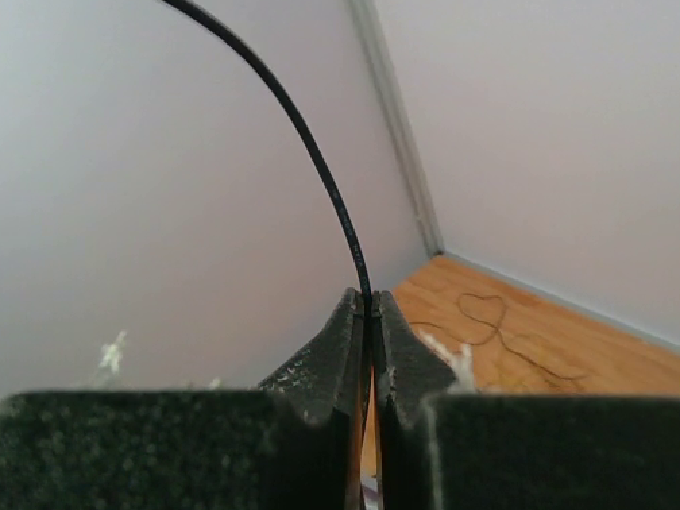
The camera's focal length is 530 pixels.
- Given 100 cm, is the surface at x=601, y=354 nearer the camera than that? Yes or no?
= Yes
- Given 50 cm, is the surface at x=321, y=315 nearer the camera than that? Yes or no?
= No
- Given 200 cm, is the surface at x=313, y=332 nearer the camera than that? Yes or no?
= Yes
